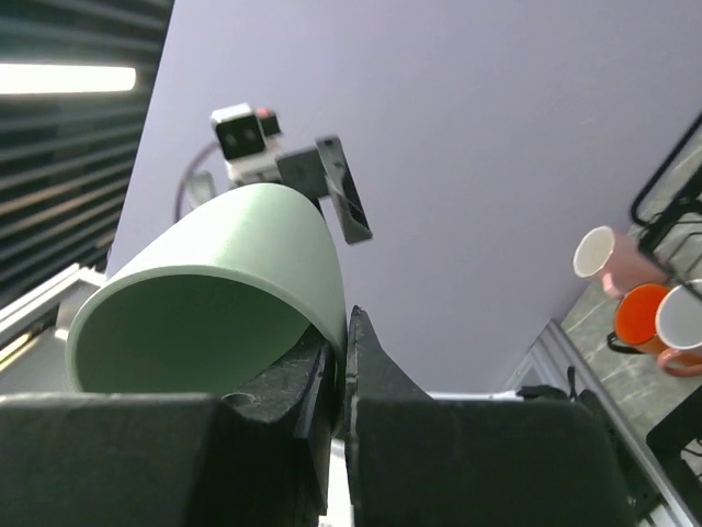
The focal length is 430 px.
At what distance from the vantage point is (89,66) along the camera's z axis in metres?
2.235

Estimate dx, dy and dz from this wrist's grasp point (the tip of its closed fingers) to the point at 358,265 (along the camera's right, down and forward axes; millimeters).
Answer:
(2, -11, 694)

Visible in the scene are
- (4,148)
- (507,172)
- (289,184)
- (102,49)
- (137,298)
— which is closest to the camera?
(137,298)

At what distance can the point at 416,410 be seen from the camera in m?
0.033

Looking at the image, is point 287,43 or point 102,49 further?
point 102,49

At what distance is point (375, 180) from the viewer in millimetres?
775

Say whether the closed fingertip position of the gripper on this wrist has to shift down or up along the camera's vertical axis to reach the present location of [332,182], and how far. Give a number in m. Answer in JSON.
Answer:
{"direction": "up", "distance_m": 0.077}

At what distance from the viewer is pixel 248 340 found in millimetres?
175

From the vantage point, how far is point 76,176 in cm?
263.6

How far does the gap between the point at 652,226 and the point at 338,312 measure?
365mm

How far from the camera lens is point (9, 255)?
7.702 feet

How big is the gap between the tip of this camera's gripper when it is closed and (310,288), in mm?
34

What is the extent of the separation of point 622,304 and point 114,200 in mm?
3267

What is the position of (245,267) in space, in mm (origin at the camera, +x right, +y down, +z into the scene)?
(-28, 1, 106)

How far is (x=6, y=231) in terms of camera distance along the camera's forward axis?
2264mm

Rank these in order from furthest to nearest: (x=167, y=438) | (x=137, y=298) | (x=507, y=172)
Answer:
1. (x=507, y=172)
2. (x=137, y=298)
3. (x=167, y=438)

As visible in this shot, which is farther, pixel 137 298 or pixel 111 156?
pixel 111 156

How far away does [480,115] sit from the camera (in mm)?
720

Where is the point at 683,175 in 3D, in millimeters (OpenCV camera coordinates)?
(529, -141, 695)

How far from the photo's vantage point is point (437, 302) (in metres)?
0.865

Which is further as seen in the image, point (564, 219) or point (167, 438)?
point (564, 219)

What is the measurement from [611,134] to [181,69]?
2.399ft

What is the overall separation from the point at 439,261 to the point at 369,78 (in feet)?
1.159

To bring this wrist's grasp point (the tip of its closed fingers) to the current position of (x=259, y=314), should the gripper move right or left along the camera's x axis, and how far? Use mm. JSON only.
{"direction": "left", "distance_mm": 37}

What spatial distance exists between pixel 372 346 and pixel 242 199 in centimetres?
8.0

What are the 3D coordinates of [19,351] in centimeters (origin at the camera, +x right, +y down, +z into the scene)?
(-211.1, 55.9, 264.0)

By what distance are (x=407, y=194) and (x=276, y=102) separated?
0.277 meters
